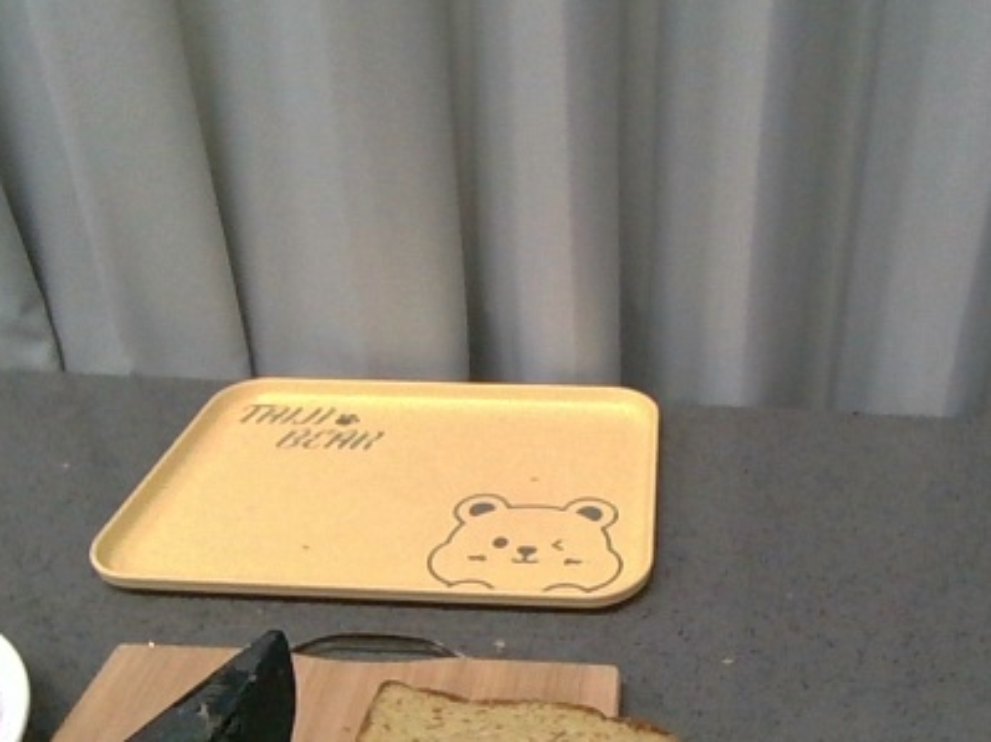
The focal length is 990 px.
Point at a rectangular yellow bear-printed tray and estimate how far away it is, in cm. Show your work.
Pixel: (314, 487)
Edge pixels: (142, 482), (654, 499)
Span in the image = √((654 - 142)² + (499 - 482)²) = 512 px
True span ≈ 31.4 cm
Depth = focal length · true span / span in the image = 990 · 31.4 / 512 = 60.7 cm
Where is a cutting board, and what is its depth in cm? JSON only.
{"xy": [142, 678], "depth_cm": 45.2}
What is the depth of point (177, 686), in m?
0.449
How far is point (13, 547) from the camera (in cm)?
56.9
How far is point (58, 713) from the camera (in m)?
0.453
